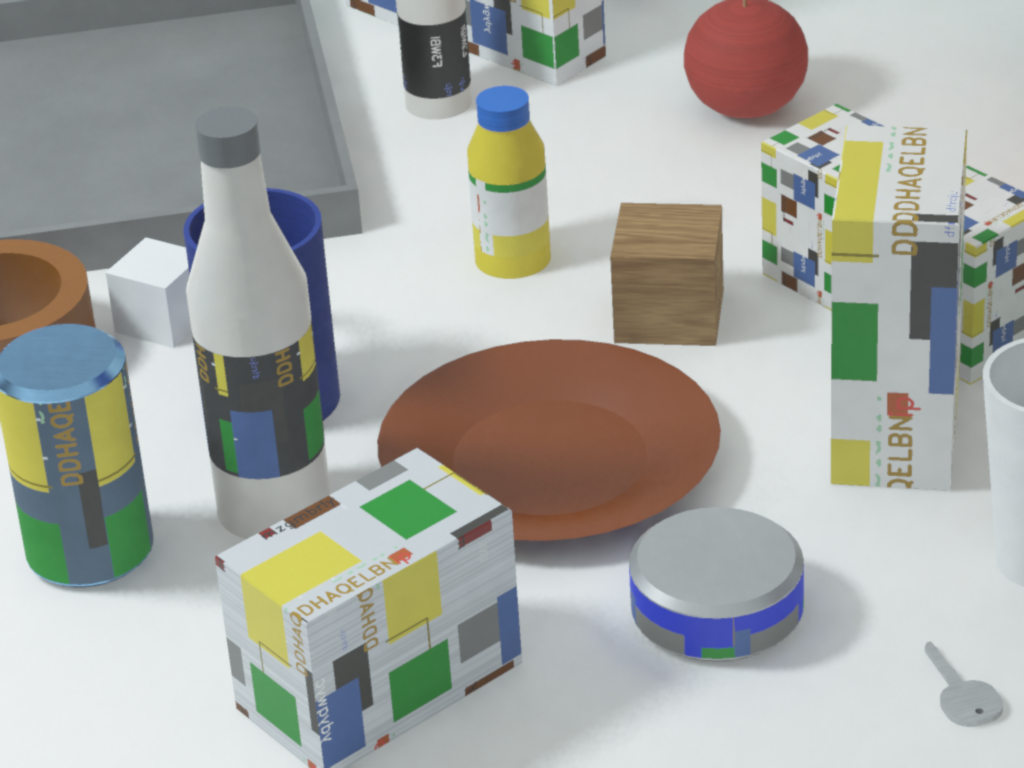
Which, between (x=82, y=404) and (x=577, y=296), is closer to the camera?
(x=82, y=404)

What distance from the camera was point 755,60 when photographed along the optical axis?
1836 millimetres

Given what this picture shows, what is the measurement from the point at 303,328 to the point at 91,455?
4.79 inches

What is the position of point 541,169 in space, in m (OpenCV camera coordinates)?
(0.017, -0.122, 1.718)

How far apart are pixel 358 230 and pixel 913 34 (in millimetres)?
412

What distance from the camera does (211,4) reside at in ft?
6.652

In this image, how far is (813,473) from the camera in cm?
157.6

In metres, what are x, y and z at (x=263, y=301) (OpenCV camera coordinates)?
(-0.121, -0.040, 1.475)

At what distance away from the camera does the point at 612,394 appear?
1631 mm

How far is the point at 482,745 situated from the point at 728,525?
6.76 inches

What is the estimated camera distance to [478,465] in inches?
62.64

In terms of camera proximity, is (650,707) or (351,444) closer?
(650,707)

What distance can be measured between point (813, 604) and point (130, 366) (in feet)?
1.423

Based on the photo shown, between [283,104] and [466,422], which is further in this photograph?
[283,104]

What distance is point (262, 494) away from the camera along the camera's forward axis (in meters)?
1.536

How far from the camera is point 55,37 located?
2017 mm

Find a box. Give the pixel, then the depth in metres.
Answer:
(897, 306), 1.497 metres

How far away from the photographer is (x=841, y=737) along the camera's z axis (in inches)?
55.34
